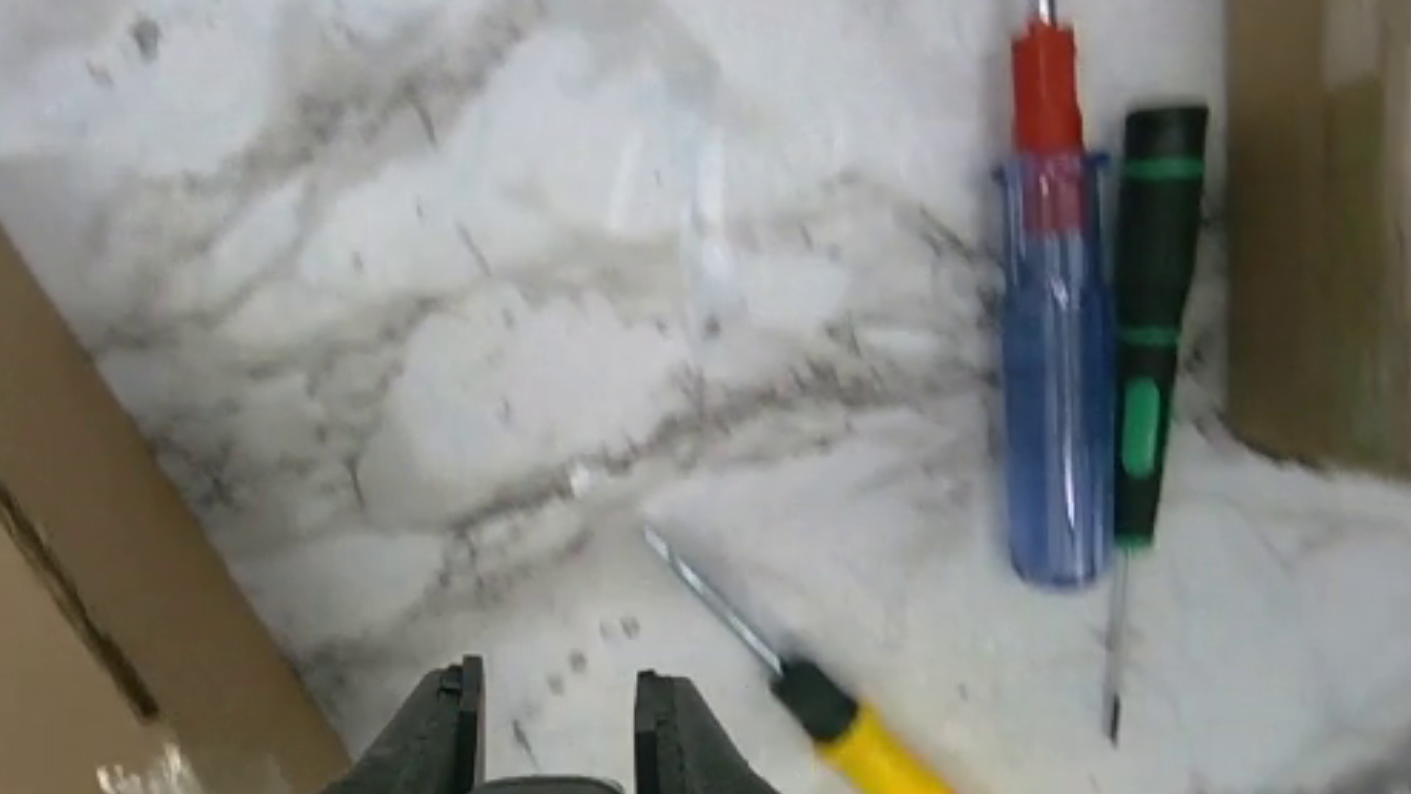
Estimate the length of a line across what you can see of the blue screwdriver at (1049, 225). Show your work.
Physical size ~ 1.9 cm
Edges: (1007, 226), (1098, 224)
Size in the image = sqrt((1098 - 1007)**2 + (226 - 224)**2) = 91 px
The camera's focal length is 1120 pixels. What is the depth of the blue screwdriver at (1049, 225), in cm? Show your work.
Depth = focal length * physical size / size in the image = 1120 * 1.9 / 91 = 23.4 cm
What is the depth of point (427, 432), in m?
0.26
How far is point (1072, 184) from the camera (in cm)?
23.3
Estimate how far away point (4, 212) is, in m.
0.25
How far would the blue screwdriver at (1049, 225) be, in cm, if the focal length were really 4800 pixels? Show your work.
Depth = focal length * physical size / size in the image = 4800 * 1.9 / 91 = 100.2 cm
